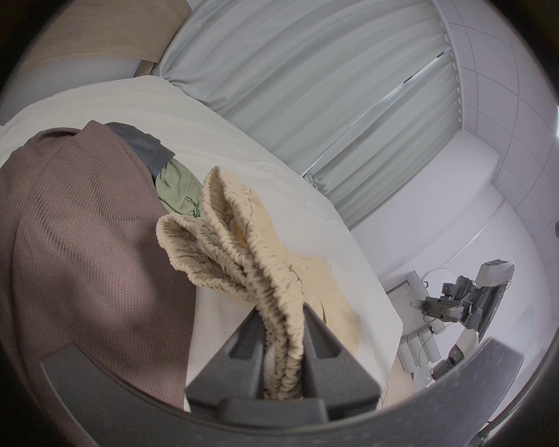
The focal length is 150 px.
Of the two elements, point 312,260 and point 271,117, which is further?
point 271,117

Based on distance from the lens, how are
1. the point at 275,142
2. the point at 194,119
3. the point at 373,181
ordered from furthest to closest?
the point at 373,181 > the point at 275,142 > the point at 194,119

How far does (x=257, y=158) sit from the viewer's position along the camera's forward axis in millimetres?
737

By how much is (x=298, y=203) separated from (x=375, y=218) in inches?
72.53

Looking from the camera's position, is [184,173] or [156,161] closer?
[156,161]

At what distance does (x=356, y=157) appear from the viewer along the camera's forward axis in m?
1.331

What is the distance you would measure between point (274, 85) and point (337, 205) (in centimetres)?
146.7

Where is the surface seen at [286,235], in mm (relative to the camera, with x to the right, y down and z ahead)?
(21, 33, 423)

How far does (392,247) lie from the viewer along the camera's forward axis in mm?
1773

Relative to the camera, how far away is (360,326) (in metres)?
0.367

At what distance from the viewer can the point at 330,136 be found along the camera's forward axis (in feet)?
3.791

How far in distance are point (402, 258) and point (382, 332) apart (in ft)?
5.817

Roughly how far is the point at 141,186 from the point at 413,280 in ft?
8.827

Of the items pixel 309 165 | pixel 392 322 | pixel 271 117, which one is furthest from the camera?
pixel 309 165

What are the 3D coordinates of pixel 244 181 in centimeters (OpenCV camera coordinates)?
(-10.6, -13.3, 45.3)

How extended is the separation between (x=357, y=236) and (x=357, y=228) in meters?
0.113

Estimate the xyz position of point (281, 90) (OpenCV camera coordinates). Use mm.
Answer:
(19, -915, 830)

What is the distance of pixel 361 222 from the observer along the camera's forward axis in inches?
83.39

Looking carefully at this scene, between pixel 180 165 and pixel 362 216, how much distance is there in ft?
7.473

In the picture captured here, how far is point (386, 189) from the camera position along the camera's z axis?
175.4 centimetres

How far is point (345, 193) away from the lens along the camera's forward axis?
1.724 metres

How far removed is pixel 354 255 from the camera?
884 millimetres

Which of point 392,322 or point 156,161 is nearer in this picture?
point 156,161
